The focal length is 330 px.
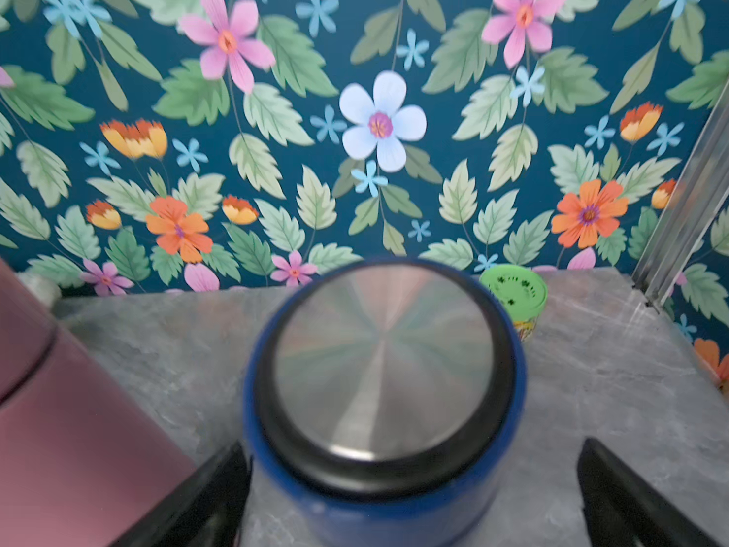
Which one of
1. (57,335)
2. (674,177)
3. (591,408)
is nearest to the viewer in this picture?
(57,335)

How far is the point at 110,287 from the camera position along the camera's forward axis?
484 millimetres

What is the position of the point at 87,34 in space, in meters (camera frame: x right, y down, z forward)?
(-0.234, -0.190, 0.311)

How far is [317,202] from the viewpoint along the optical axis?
387mm

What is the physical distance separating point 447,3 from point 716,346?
1.423 feet

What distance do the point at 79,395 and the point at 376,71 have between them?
0.297m

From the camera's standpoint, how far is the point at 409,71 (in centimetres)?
30.1

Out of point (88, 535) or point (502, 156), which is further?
point (502, 156)

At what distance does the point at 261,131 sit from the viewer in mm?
346

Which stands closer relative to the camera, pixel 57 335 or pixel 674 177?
pixel 57 335

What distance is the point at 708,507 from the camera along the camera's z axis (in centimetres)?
21.2

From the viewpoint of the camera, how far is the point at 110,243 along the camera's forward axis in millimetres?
441

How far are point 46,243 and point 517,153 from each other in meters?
0.560

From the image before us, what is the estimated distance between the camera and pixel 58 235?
439 millimetres

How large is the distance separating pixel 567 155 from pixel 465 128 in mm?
116

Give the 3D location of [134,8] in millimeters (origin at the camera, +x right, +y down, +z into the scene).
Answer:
(-187, -204, 295)

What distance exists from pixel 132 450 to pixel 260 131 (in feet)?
0.907

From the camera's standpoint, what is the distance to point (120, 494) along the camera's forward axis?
0.158 meters

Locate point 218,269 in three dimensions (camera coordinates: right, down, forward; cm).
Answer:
(-18.3, -0.6, 45.3)

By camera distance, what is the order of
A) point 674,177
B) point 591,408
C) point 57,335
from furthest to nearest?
1. point 674,177
2. point 591,408
3. point 57,335

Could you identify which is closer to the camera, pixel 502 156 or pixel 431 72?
pixel 431 72

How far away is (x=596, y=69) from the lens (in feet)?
0.927

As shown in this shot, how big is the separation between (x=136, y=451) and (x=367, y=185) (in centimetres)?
28.6
